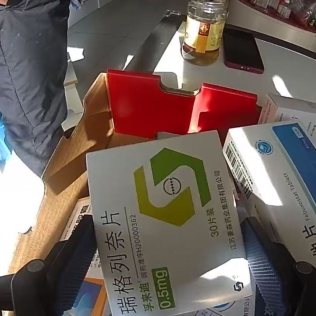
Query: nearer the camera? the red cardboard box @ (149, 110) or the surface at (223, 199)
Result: surface at (223, 199)
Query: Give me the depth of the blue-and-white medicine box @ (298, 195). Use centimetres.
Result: 11.0
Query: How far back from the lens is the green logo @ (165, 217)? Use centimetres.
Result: 10.0
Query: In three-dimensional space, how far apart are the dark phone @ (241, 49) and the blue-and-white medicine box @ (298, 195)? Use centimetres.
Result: 36.8
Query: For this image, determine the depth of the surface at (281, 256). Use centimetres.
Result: 7.2
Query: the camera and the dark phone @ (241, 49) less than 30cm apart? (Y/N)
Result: N
